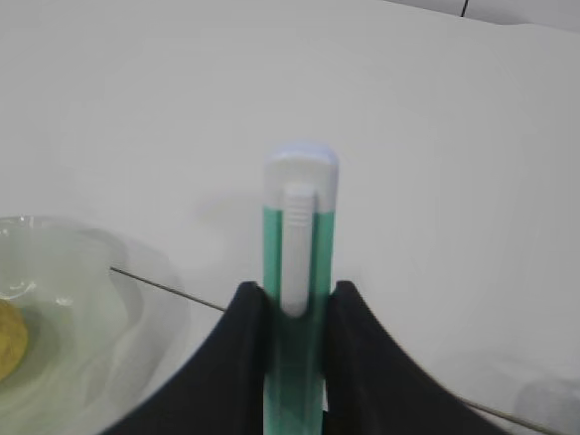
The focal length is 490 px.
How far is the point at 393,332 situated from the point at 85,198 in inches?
13.36

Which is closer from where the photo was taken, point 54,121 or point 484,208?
point 484,208

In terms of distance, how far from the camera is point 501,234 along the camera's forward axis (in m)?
0.491

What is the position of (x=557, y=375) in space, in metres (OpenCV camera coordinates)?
(0.219, 0.129, 0.406)

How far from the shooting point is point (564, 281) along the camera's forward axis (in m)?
0.458

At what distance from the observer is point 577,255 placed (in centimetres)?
47.6

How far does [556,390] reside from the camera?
0.398 meters

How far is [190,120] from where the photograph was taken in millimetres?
591

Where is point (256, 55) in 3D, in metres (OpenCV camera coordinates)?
(-0.047, -0.227, 0.673)

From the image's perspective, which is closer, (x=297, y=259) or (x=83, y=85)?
(x=297, y=259)

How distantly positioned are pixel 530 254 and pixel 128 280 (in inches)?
15.15

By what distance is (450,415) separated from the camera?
0.221 ft

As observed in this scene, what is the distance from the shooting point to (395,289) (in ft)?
1.486

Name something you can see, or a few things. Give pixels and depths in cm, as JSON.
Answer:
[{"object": "teal knife", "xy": [298, 301], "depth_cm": 10.8}]

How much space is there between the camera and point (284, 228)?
10.3 cm

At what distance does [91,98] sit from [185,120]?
12.8 centimetres

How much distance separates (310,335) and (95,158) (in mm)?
503

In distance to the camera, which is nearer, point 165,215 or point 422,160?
point 165,215
